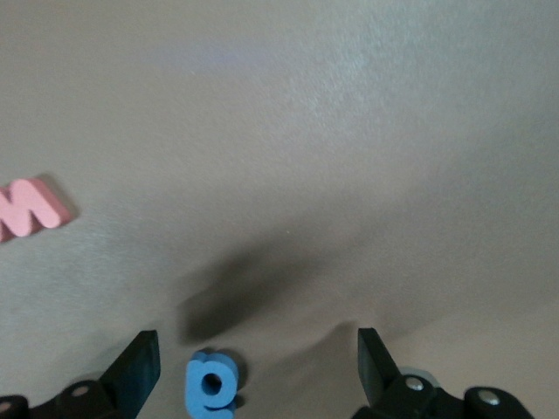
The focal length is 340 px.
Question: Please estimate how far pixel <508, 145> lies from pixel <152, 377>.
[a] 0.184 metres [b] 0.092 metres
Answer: a

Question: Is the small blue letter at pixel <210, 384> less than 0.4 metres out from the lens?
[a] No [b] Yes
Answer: b

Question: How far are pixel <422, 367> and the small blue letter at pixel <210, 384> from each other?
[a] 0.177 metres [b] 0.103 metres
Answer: b

